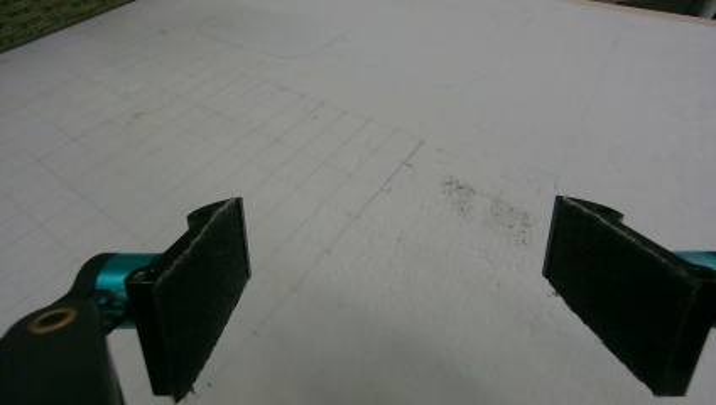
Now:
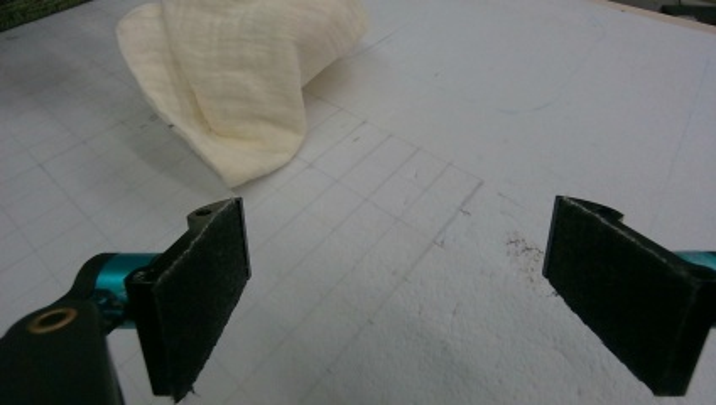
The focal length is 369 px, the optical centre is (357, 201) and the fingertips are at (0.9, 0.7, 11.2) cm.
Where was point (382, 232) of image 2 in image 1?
[338, 185]
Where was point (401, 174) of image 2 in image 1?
[354, 141]
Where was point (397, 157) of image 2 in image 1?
[351, 128]
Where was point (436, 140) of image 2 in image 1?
[384, 113]
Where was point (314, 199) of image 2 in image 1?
[280, 166]
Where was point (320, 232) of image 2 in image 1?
[285, 189]
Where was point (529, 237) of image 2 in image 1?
[461, 178]
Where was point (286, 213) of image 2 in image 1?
[256, 178]
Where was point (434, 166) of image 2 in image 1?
[383, 132]
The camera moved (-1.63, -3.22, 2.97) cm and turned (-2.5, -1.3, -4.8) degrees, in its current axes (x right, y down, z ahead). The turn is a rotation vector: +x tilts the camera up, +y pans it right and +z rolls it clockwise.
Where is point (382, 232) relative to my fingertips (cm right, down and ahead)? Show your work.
In image 1: (338, 185)
Lens distortion: small
With the camera's turn undone = (338, 185) rotated by (2.5, 1.3, 4.8) degrees = (348, 168)
Parallax in y = 168 - 232 = -64 px
Pixels from centre = 168 - 201 = -33 px
Depth = (focal length * move down - pixels from centre * move ahead) / parallax = (369 * (-3.22) - (-33) * 2.97) / (-64) = (-1188.18 - (-98.01)) / (-64) = -1090.17 / (-64) = 17.0 cm
Right of the camera = (x - centre x) * depth / focal length = (382 - 357) * 17.0 / 369 = 1.2 cm
Down from the camera = (y - centre y) * depth / focal length = (232 - 201) * 17.0 / 369 = 1.4 cm
From the fingertips = (right, down, depth) - fingertips = (1.2, 1.4, 17.0) - (0.9, 0.7, 11.2) = (0.3, 0.7, 5.8) cm
Would closing now pinch that exact spot? no
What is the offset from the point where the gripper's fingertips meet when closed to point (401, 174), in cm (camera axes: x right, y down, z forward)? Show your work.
In image 1: (354, 141)
Lens distortion: small
With the camera's turn undone = (354, 141) rotated by (2.5, 1.3, 4.8) degrees = (368, 125)
Parallax in y = 125 - 174 = -49 px
Pixels from centre = 125 - 201 = -76 px
Depth = (focal length * move down - pixels from centre * move ahead) / parallax = (369 * (-3.22) - (-76) * 2.97) / (-49) = (-1188.18 - (-225.72)) / (-49) = -962.46 / (-49) = 19.6 cm
Right of the camera = (x - centre x) * depth / focal length = (401 - 357) * 19.6 / 369 = 2.3 cm
Down from the camera = (y - centre y) * depth / focal length = (174 - 201) * 19.6 / 369 = -1.4 cm
From the fingertips = (right, down, depth) - fingertips = (2.3, -1.4, 19.6) - (0.9, 0.7, 11.2) = (1.4, -2.1, 8.4) cm
Would closing now pinch that exact spot? no
